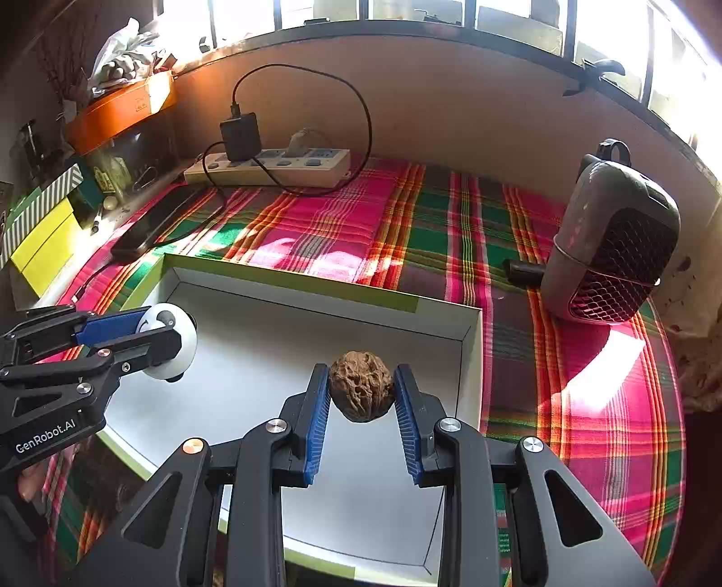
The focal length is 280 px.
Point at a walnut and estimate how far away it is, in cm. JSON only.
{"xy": [362, 384], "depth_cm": 10.4}
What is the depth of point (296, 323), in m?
0.184
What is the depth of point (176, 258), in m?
0.187
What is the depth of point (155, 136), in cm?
35.0
